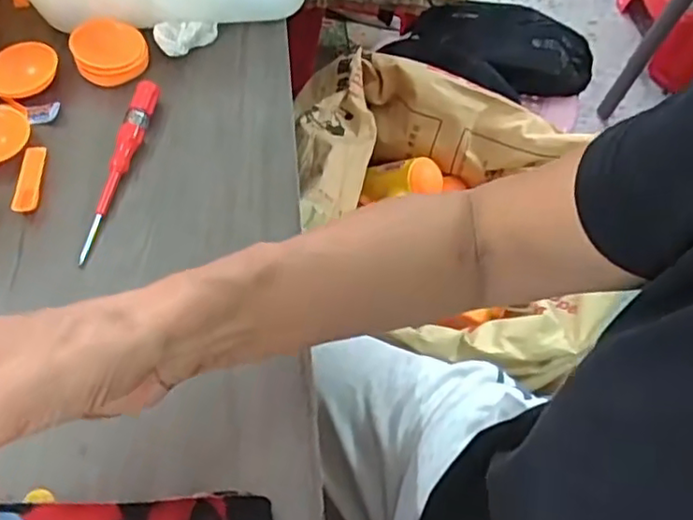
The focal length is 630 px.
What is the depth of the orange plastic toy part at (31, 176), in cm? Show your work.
Edges: (40, 146), (22, 214)
True size across the line of sight ~ 5.1 cm
Apparent size = sqrt((40 - 22)**2 + (214 - 146)**2) = 70 px
Depth = focal length * true size / apparent size = 630 * 5.1 / 70 = 45.9 cm
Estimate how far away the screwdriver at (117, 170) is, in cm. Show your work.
Edges: (152, 81), (79, 266)
True size across the line of sight ~ 14.5 cm
Apparent size = sqrt((152 - 79)**2 + (266 - 81)**2) = 199 px
Depth = focal length * true size / apparent size = 630 * 14.5 / 199 = 45.9 cm
